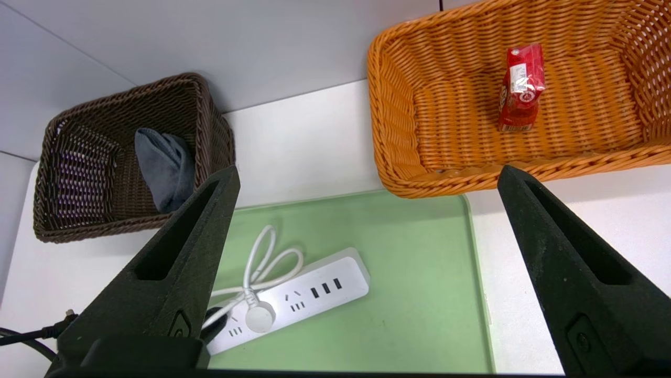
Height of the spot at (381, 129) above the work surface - 88mm
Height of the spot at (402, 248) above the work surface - 0mm
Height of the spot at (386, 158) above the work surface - 88mm
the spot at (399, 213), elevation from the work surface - 0mm
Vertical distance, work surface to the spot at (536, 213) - 309mm
